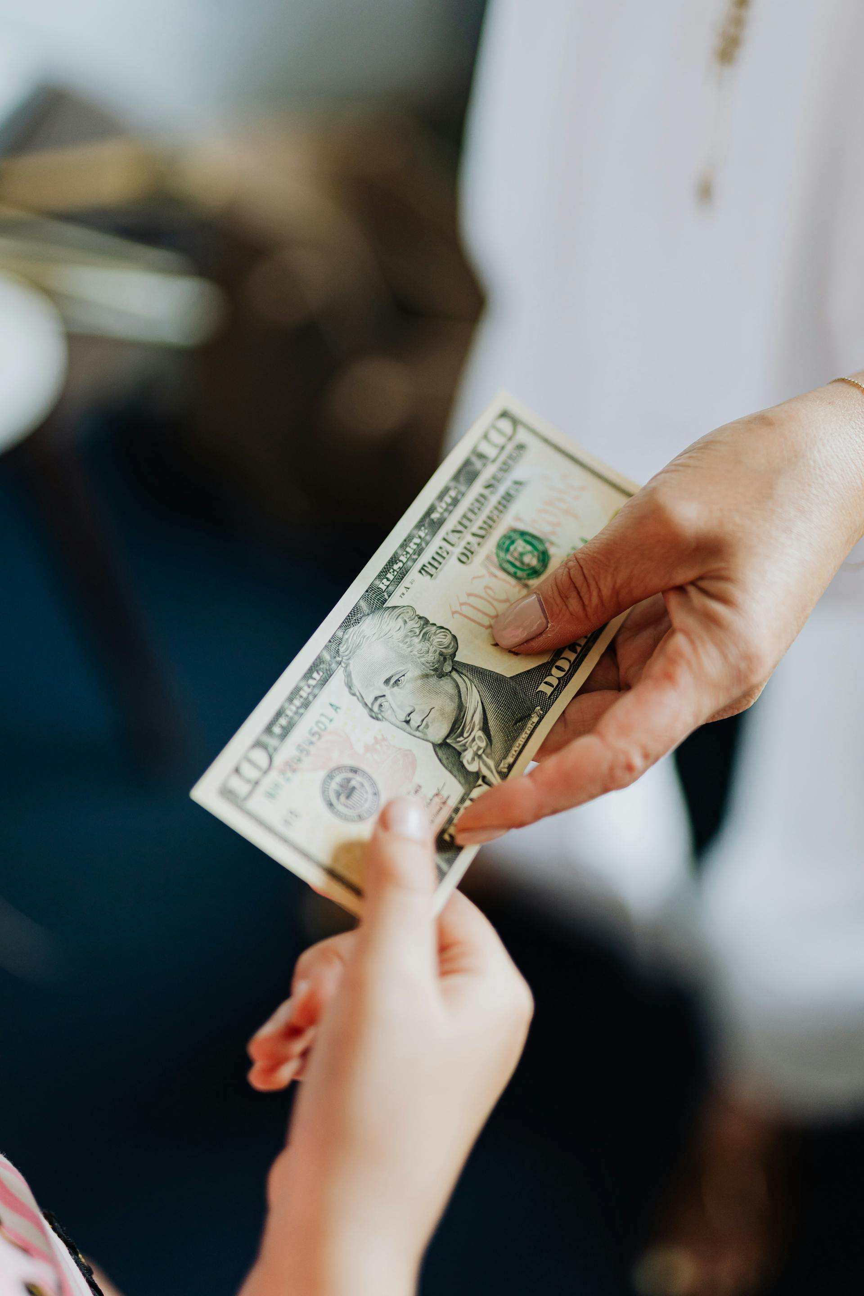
- the us currency banknote distance from lens (cm): 28.3
- the us currency banknote span (cm): 15.2
